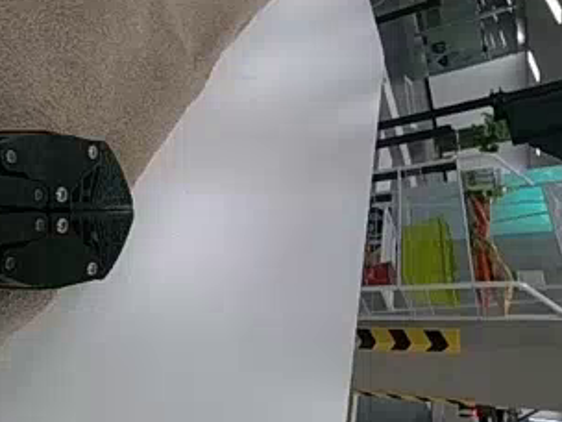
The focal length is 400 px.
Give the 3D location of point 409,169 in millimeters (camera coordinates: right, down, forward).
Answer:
(662, -215, 2095)

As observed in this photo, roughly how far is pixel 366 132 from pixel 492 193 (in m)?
1.39

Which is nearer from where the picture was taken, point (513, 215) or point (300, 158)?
point (300, 158)

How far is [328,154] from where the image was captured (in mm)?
588

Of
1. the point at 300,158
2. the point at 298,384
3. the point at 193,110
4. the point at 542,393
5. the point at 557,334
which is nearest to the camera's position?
the point at 193,110

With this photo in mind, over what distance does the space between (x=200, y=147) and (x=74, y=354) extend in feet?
0.60

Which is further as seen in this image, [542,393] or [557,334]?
[542,393]

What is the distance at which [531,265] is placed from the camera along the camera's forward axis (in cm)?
222.5

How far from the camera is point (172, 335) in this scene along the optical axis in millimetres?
266

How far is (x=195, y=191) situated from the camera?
311 millimetres

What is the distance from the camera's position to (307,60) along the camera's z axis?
22.72 inches

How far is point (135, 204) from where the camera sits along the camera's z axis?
25.6cm

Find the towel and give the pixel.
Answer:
(91, 60)

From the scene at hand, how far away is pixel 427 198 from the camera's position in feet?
7.26

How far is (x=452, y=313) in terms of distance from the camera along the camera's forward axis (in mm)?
1780

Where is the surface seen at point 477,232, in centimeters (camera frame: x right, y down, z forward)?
(83.0, 9.0, 171.9)

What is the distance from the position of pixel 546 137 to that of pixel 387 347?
4.487 feet

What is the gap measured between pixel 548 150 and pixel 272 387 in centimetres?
228.7
